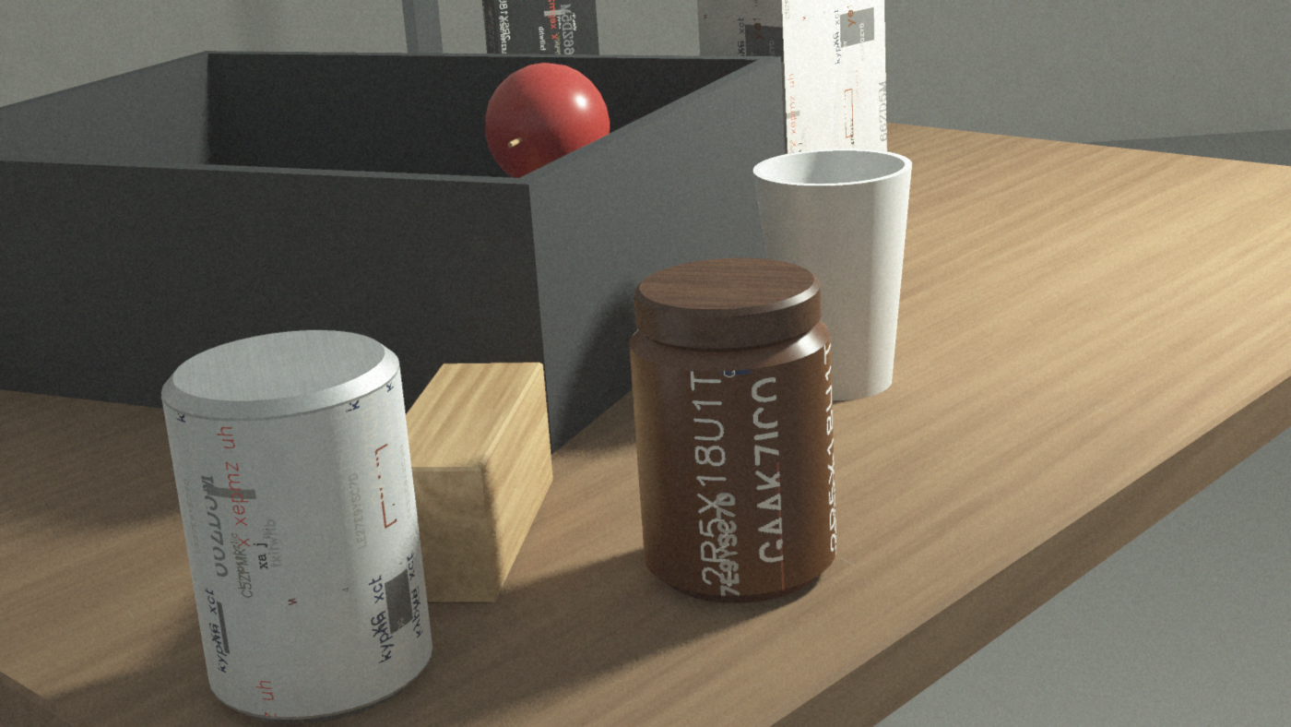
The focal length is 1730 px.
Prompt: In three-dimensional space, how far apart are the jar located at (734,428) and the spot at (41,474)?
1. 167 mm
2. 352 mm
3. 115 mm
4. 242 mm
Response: 2

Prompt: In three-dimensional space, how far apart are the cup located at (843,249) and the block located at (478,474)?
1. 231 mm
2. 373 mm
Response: 1

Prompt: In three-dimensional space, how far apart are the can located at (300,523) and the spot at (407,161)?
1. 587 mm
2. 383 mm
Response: 1

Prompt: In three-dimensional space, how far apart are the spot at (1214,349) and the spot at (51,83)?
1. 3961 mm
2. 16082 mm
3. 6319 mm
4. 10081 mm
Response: 1

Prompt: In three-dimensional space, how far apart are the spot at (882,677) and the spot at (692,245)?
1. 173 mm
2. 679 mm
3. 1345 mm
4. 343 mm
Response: 4

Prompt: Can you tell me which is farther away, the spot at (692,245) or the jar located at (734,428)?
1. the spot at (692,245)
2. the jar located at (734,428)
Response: 1

